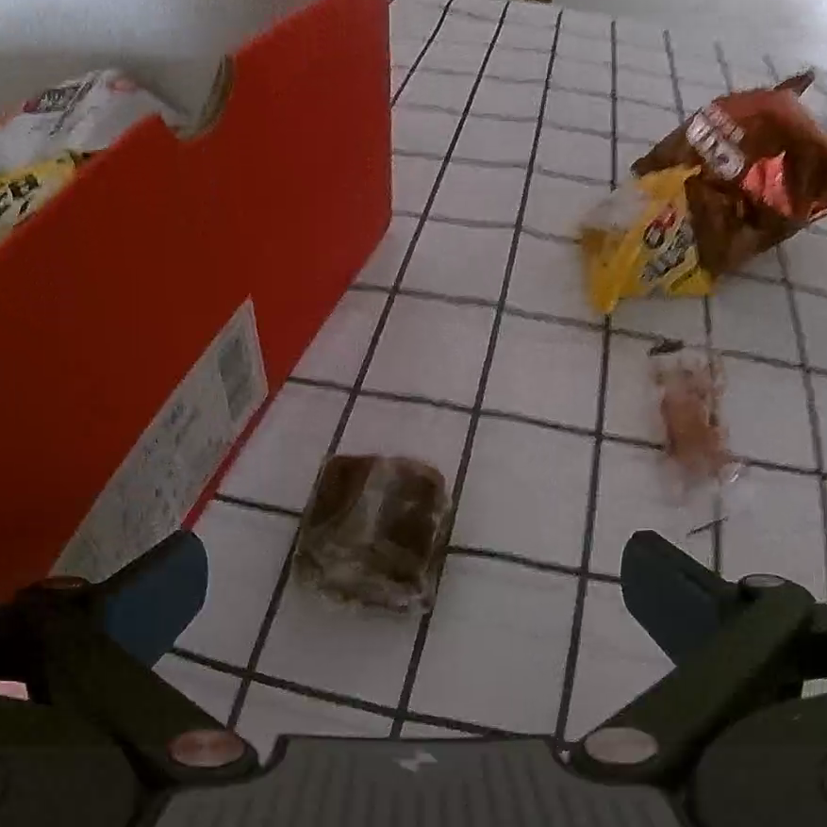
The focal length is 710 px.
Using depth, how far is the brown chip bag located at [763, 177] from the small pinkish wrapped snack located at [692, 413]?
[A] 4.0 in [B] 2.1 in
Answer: A
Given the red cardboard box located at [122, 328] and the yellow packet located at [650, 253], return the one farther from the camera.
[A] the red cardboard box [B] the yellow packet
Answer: B
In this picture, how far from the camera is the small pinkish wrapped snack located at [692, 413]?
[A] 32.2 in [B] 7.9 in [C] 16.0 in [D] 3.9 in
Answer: B
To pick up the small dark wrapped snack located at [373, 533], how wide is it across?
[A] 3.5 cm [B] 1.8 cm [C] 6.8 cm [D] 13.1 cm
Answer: A
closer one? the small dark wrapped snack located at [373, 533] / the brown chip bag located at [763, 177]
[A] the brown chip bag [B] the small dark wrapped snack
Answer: B
